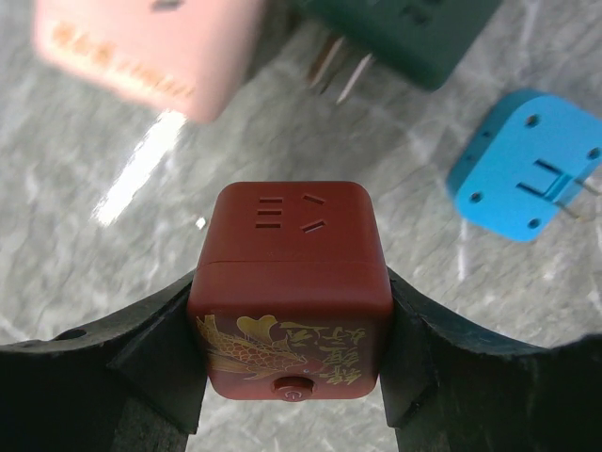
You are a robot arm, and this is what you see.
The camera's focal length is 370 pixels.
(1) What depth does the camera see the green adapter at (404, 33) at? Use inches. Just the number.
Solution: 4.0
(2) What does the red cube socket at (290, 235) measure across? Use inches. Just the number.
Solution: 2.1
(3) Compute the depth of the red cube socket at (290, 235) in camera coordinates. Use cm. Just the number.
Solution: 11.1
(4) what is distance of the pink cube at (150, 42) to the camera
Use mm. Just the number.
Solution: 101
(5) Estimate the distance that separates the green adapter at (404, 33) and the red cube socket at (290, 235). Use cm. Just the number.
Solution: 6.5
